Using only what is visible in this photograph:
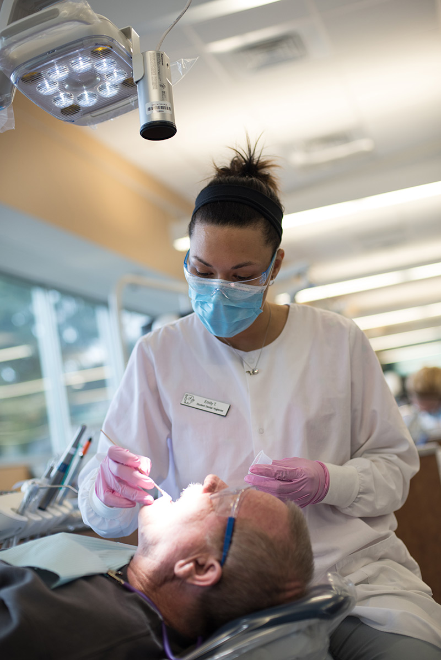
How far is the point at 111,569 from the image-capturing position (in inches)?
44.5

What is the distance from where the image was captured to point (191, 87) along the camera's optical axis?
343 centimetres

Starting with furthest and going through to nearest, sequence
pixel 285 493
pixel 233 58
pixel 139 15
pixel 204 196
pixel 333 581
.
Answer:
pixel 233 58
pixel 139 15
pixel 204 196
pixel 285 493
pixel 333 581

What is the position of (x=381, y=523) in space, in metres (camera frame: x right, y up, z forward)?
(0.41, -0.49, 1.43)

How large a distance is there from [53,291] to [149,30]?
103 inches

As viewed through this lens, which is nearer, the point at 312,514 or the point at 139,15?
the point at 312,514

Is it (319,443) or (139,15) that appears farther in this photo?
(139,15)

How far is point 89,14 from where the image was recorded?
3.81 ft

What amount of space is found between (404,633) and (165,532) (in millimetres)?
529

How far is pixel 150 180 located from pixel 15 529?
357cm

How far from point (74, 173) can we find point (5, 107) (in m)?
2.49

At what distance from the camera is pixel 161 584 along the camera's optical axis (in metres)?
1.07

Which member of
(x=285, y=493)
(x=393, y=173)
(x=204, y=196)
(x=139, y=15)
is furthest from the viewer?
(x=393, y=173)

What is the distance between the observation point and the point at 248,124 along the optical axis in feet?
12.9

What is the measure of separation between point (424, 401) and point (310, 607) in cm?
345

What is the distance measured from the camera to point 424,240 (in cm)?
664

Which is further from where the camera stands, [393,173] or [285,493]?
[393,173]

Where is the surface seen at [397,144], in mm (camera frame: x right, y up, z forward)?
(1417, 1488, 4508)

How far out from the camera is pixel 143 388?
1540 millimetres

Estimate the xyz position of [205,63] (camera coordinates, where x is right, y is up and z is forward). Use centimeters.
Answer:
(-8, 151, 320)

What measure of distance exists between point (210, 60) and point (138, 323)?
3.46 metres

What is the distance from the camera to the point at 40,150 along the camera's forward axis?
3.41 meters

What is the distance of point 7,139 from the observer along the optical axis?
3.12 metres
